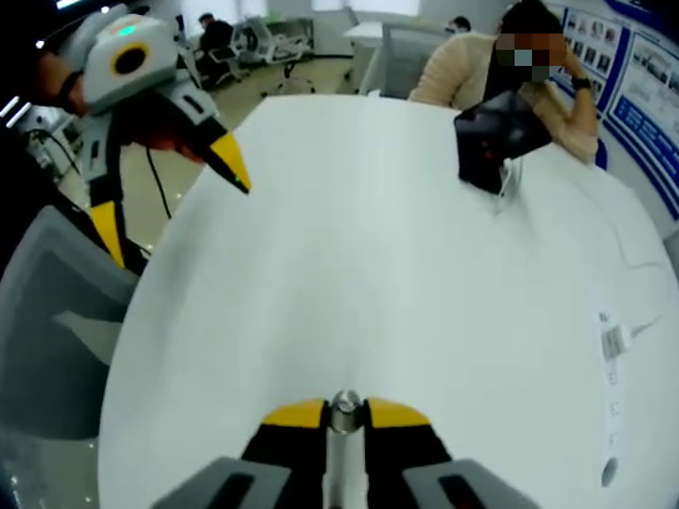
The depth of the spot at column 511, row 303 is 22 cm.
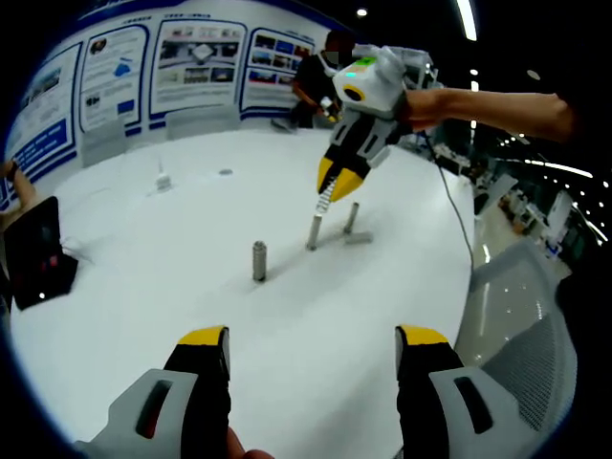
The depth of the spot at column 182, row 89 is 126 cm.
